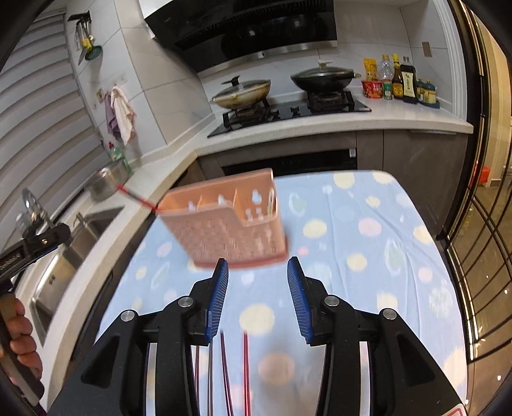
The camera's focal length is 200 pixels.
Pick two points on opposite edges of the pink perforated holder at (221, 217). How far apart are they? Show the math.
Physical size ~ 15.2 cm
Opposite edges: (212, 179), (230, 267)
Size in the image = sqrt((230 - 212)**2 + (267 - 179)**2) = 90 px
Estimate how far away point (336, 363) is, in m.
0.045
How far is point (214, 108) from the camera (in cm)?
121.3
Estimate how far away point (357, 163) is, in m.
0.718
